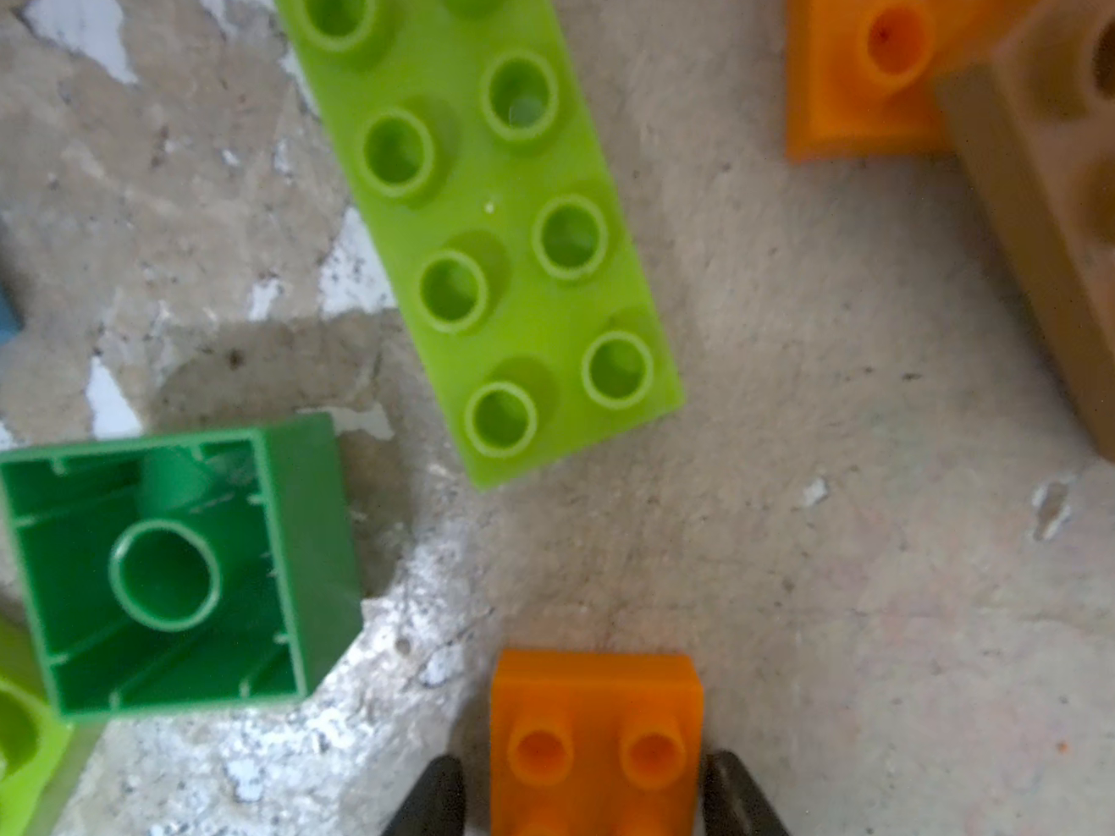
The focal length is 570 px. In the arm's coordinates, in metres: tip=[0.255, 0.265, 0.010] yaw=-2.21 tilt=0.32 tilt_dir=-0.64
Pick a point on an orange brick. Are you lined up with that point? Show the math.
Orange brick: at (593, 811)
Going straight down, the gripper lands at: (584, 789)
Error right in the image ≈ 0.002 m
Error up in the image ≈ 0.004 m
Image right, in the arm's axes = (cos(yaw), sin(yaw)) = (cos(-2.21), sin(-2.21)) = (-0.597, -0.803)
Image up, in the arm's axes = (-sin(yaw), cos(yaw)) = (0.803, -0.597)
Move = error right × image right + error up × image up = 0.002 × (-0.597, -0.803) + 0.004 × (0.803, -0.597) = (0.002, -0.004) m
New position = tip + move = (0.255, 0.265) + (0.002, -0.004) = (0.257, 0.261) m
Length of the move = √(0.002² + (-0.004)²) = 0.004 m
Lined up (within 0.02 m)? 0.004 < 0.02, so yes
